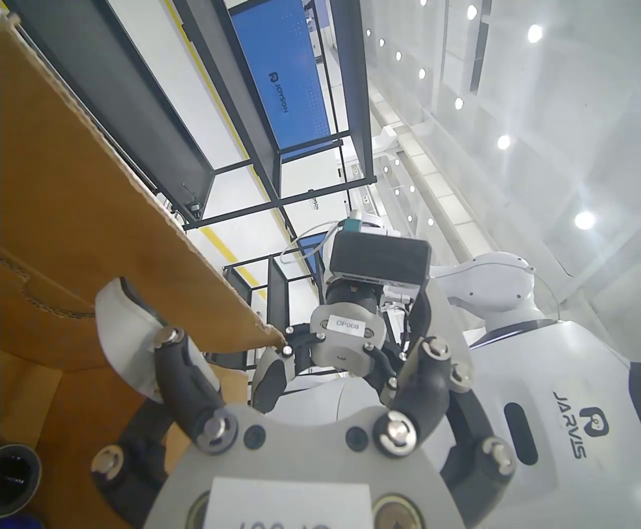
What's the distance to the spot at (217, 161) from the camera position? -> Close to 229.4 cm.
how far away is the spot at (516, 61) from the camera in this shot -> Somewhere near 312.1 cm.
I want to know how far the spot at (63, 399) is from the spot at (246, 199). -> Just about 266.2 cm.
